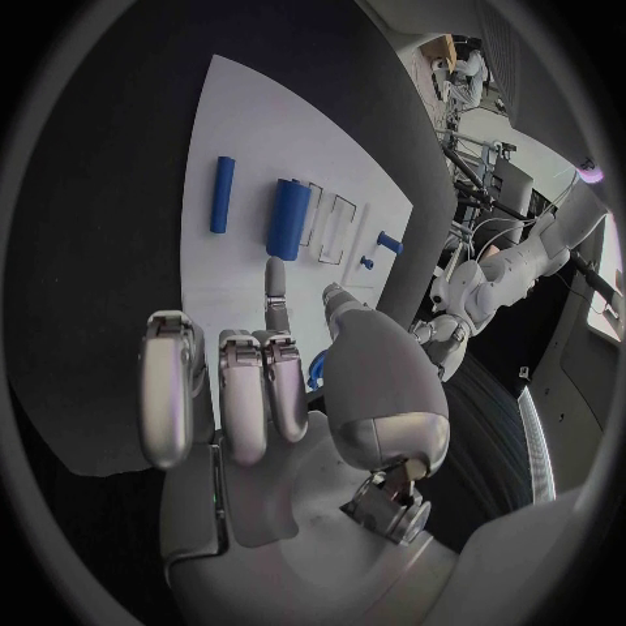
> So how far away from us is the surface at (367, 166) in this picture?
203 mm
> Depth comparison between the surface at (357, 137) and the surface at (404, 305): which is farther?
The surface at (404, 305)
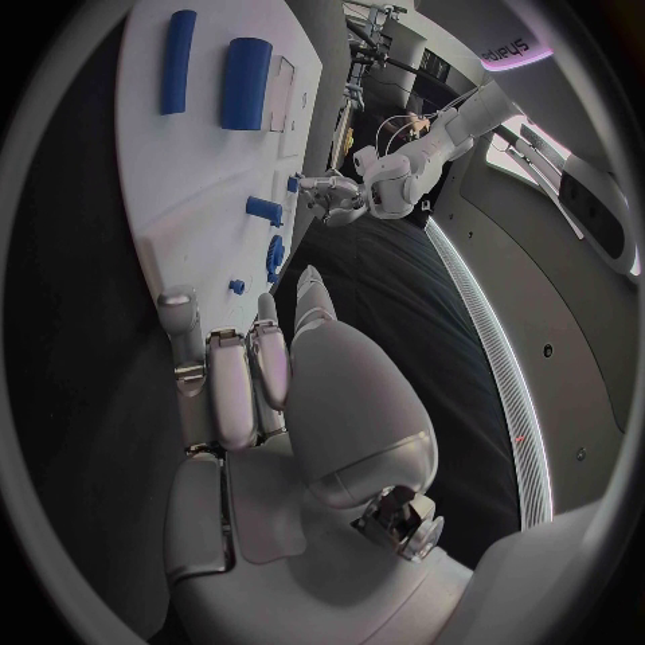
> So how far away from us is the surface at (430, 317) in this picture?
1240 mm
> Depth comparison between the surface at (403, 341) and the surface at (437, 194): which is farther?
The surface at (437, 194)
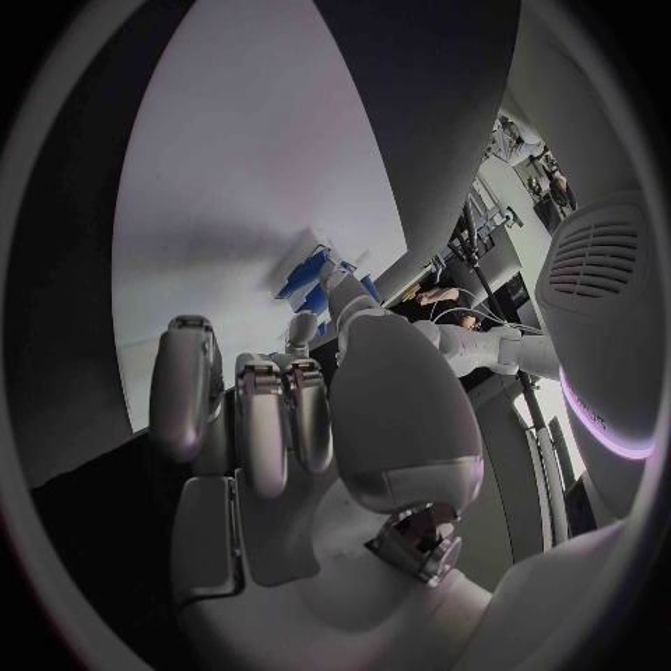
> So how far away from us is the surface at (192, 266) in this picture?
86 mm
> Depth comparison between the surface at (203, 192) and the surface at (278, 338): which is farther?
The surface at (278, 338)
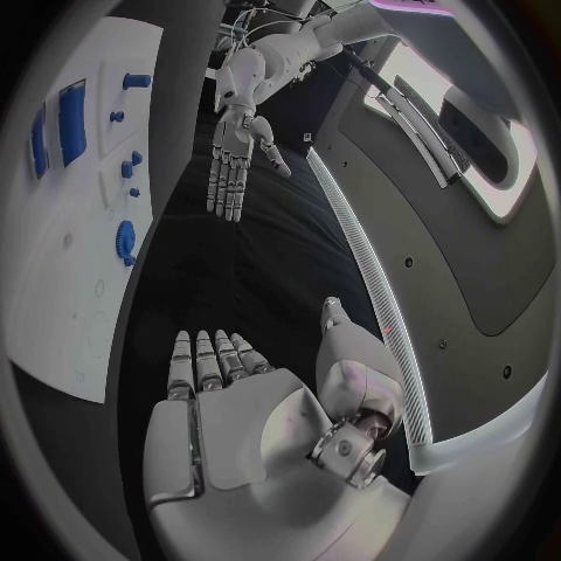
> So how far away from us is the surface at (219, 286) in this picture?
743 mm
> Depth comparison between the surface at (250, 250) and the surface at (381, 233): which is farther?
The surface at (381, 233)
